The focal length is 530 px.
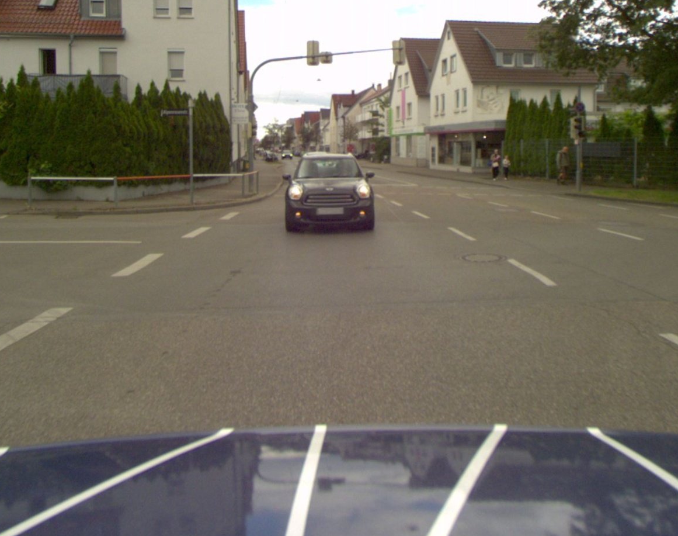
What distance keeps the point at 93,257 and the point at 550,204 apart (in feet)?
46.0

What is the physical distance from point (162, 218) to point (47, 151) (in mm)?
4063

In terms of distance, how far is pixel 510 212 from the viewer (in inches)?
579

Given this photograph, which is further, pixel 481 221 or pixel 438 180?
pixel 438 180

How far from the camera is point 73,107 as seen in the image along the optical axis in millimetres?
14222

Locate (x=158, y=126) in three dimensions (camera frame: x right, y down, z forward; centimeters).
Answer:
(-592, -457, 1661)

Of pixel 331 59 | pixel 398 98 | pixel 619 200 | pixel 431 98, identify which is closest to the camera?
pixel 619 200

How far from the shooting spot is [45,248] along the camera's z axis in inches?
375

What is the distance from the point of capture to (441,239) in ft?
33.1

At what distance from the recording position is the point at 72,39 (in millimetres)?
22573

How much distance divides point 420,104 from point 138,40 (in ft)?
97.3

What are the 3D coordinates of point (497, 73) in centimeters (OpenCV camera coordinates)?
(1089, -1321, 3493)

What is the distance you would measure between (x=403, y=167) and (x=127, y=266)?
41.1 m

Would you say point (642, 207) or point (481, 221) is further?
point (642, 207)

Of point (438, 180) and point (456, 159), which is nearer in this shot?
point (438, 180)

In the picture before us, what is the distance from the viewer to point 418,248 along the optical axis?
9210 millimetres

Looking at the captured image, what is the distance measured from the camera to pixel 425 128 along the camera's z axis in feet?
156

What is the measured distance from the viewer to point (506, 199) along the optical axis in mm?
19448

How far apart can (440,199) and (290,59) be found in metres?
7.83

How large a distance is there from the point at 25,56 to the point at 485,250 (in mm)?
23551

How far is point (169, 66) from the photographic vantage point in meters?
23.6

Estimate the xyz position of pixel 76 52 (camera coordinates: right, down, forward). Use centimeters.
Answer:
(-1226, -988, 2289)

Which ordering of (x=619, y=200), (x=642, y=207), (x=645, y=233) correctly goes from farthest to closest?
(x=619, y=200) → (x=642, y=207) → (x=645, y=233)
